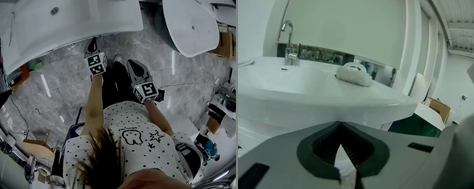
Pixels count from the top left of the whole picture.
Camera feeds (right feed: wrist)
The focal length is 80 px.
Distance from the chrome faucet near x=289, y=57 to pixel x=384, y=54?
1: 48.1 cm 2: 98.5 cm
2
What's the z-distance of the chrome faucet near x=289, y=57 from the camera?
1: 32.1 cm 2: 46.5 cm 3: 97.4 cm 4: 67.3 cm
1
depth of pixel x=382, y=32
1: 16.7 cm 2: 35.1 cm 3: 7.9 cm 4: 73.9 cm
4
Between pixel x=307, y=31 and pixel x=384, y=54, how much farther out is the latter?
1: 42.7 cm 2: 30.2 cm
1
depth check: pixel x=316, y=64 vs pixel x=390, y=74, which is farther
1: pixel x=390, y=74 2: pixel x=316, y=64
1
